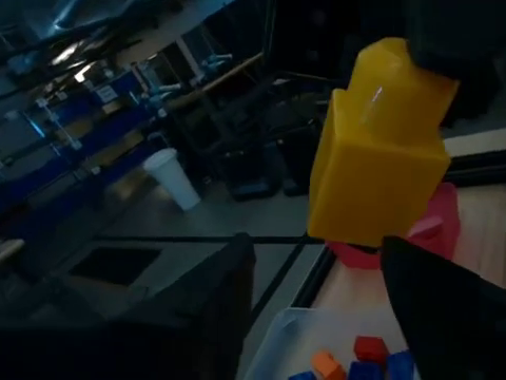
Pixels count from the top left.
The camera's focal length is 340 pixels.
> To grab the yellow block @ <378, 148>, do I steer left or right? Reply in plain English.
From the hand's current position, the yellow block @ <378, 148> is to the right.
